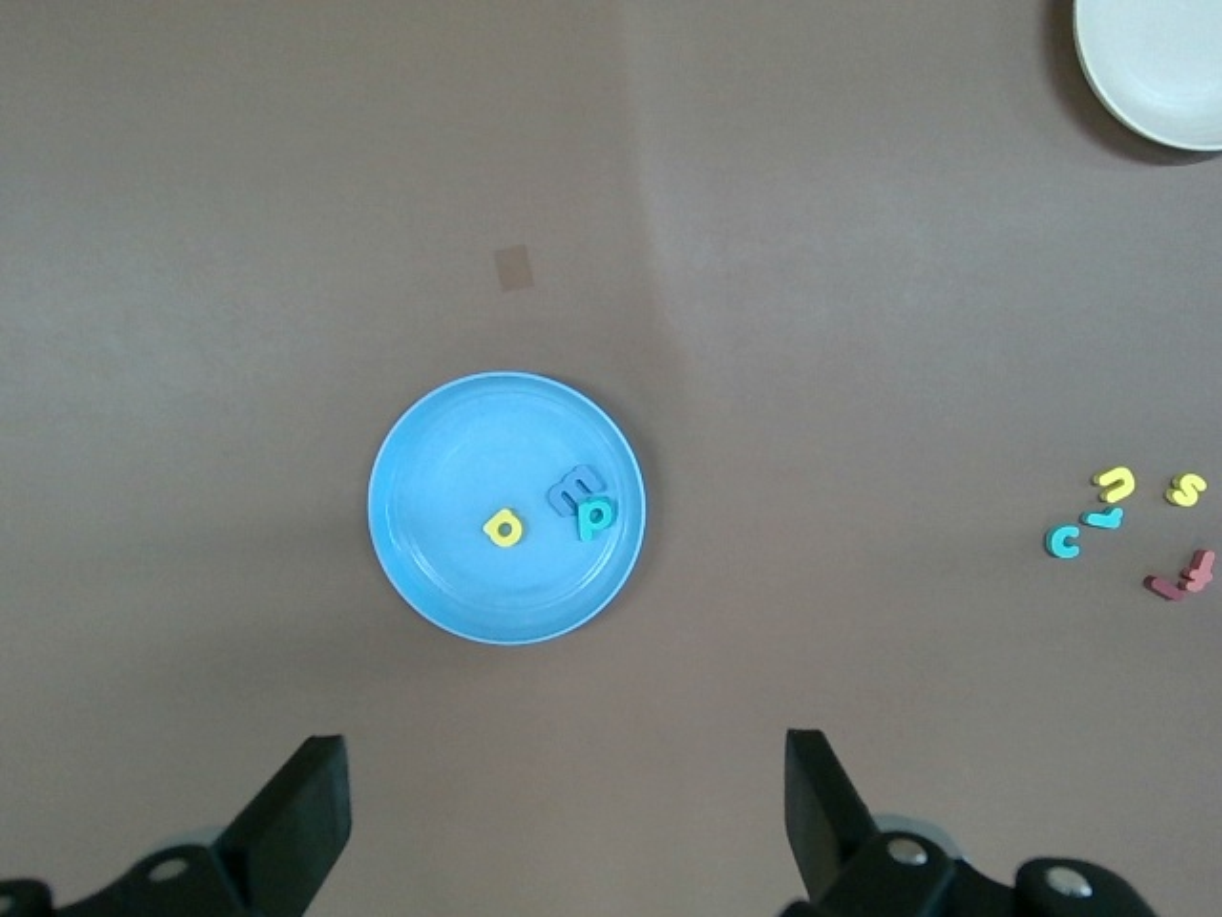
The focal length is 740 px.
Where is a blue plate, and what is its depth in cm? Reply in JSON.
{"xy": [436, 480], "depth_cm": 54.3}
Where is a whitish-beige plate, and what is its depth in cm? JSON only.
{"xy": [1156, 85], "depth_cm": 51.5}
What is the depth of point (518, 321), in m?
0.54
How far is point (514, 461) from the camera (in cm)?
54.4
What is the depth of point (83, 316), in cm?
53.2
